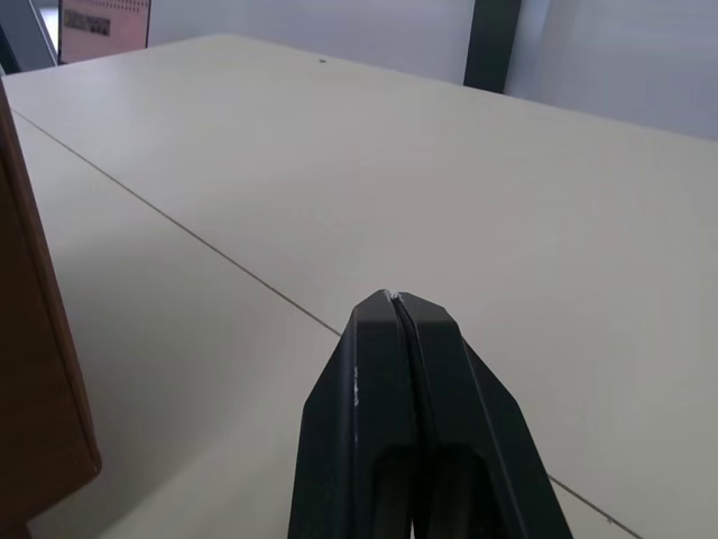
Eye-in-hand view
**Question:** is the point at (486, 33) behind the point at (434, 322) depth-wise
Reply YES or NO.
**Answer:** YES

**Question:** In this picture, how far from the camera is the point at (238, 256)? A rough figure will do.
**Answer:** Approximately 274 millimetres

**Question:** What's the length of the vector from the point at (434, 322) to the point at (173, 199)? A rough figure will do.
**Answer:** Approximately 306 millimetres

